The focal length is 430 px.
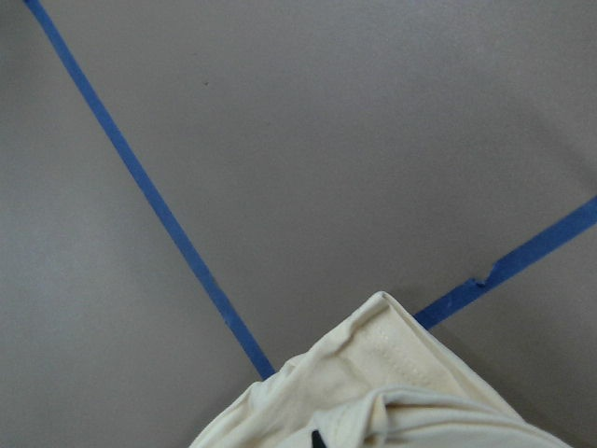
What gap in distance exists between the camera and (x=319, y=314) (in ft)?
0.796

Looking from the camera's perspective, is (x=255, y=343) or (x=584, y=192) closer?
(x=584, y=192)

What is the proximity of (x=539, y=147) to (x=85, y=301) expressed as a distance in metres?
0.298

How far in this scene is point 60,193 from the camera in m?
0.313

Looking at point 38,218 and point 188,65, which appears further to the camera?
point 38,218

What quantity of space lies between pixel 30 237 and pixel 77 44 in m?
0.146

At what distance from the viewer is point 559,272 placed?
7.89 inches

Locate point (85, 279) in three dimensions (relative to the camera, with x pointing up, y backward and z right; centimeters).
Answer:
(-4.0, -30.5, -15.2)

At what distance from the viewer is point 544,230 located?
20.2 centimetres

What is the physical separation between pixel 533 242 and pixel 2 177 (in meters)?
0.369

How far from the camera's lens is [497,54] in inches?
8.17

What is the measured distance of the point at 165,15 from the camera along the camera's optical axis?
278 millimetres

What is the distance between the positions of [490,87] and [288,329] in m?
0.166

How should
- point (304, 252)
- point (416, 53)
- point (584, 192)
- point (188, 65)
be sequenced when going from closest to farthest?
point (584, 192)
point (416, 53)
point (304, 252)
point (188, 65)

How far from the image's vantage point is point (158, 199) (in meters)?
0.282

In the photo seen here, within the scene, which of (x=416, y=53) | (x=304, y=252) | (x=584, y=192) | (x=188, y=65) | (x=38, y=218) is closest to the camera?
(x=584, y=192)

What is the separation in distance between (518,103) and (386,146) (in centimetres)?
6.4

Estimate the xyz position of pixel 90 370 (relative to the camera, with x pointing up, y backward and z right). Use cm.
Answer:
(-10.4, -30.4, -14.7)

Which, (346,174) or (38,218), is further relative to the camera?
(38,218)

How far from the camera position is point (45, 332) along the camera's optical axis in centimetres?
32.0

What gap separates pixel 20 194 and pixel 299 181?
9.00 inches

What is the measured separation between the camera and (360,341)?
228 mm

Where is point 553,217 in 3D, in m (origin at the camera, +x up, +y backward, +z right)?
(0.003, -0.201, 0.118)
